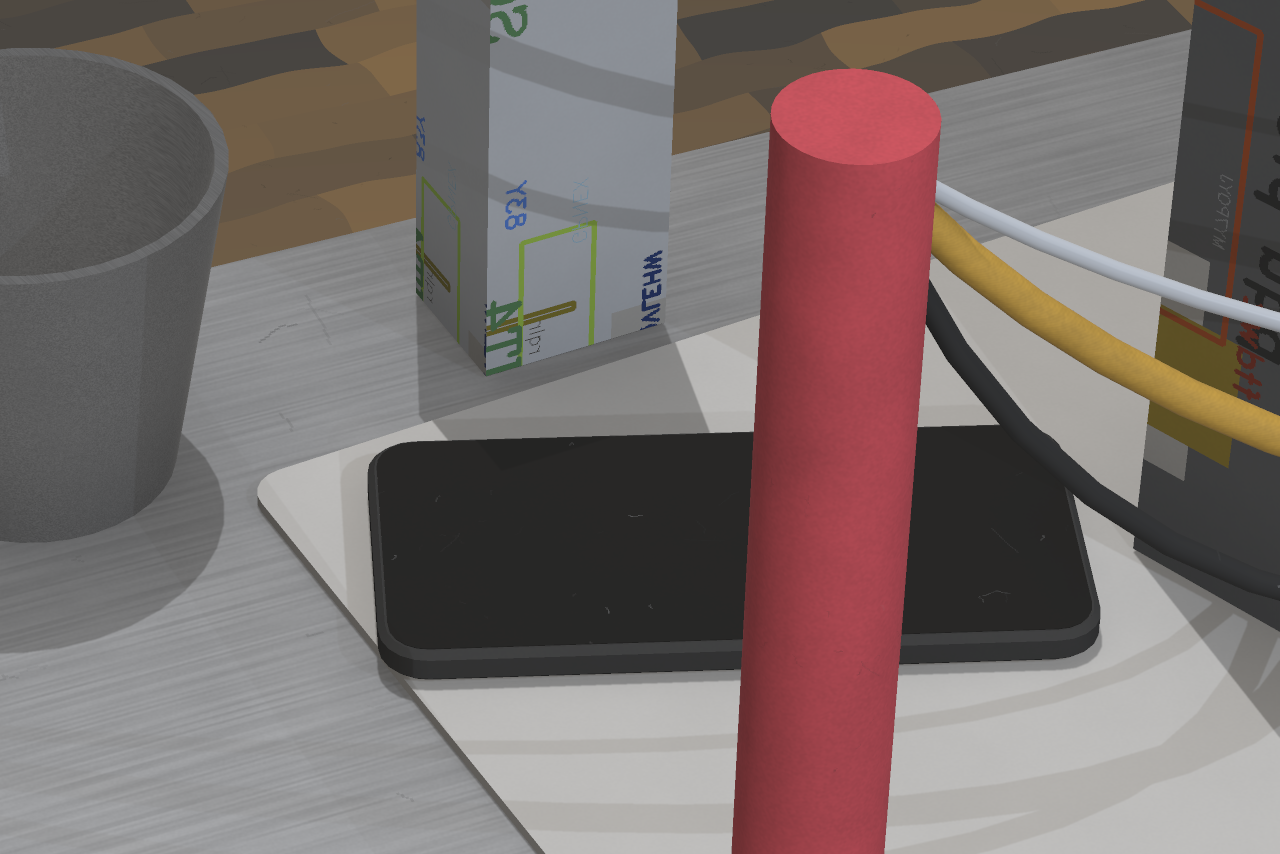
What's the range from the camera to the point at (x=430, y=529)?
1.12 m
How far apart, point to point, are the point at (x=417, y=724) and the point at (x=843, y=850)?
0.23 m
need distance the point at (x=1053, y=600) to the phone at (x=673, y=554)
0.08 m
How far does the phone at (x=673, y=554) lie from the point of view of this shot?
1.11 m
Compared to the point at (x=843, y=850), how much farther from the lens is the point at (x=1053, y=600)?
0.24 m
